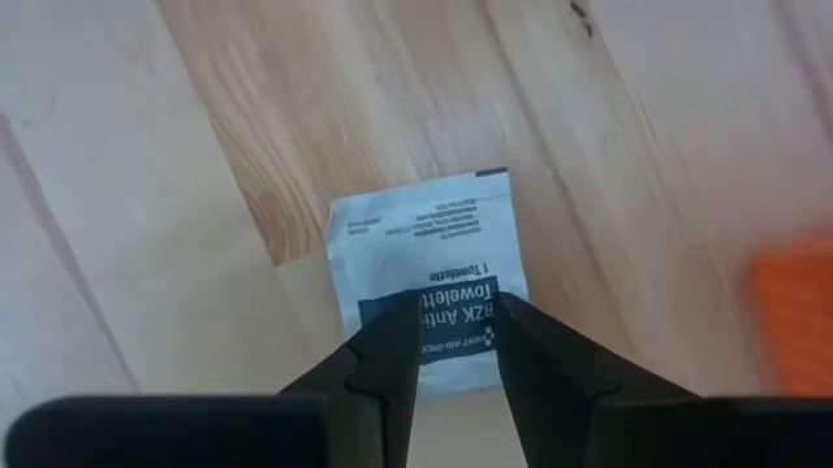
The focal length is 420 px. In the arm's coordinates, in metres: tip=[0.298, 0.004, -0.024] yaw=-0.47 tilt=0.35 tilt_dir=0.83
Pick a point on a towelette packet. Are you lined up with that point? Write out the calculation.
Towelette packet: pixel (417, 247)
Going straight down, the gripper lands at: (457, 308)
Error right in the picture ~ -0.011 m
Error up in the picture ~ 0.016 m
Picture right, in the arm's axes = (cos(yaw), sin(yaw)) = (cos(-0.47), sin(-0.47)) = (0.892, -0.453)
Picture up, in the arm's axes = (-sin(yaw), cos(yaw)) = (0.453, 0.892)
Move = error right * picture right + error up * picture up = -0.011 * (0.892, -0.453) + 0.016 * (0.453, 0.892) = (-0.003, 0.019) m
New position = tip + move = (0.298, 0.004) + (-0.003, 0.019) = (0.295, 0.023) m
Distance to move = sqrt((-0.003)**2 + 0.019**2) = 0.019 m
Lined up (within 0.02 m)? 0.019 < 0.02, so yes
